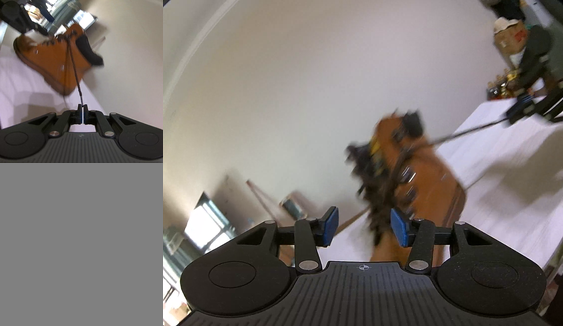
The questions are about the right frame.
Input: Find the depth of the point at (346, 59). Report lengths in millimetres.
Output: 1354 mm.
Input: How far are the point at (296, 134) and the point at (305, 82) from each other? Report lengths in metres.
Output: 0.451 m.
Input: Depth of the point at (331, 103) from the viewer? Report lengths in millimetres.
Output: 1462 mm.
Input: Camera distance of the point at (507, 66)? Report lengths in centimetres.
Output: 133.3 cm.
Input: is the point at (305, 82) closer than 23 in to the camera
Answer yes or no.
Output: No.
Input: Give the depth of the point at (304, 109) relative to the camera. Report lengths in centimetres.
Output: 146.7 cm.
